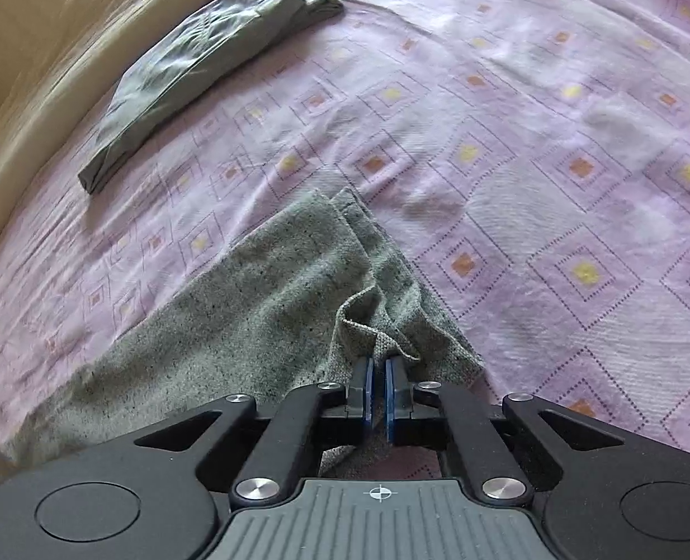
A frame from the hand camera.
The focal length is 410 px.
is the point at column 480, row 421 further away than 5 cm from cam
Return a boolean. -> true
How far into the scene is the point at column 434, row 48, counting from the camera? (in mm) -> Its depth is about 258 mm.
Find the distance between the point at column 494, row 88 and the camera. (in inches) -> 8.6 in, roughly.
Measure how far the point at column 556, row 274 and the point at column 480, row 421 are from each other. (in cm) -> Close to 10.6 cm.
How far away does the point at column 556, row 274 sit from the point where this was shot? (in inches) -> Its depth is about 6.2 in.
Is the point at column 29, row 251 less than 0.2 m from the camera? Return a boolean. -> false
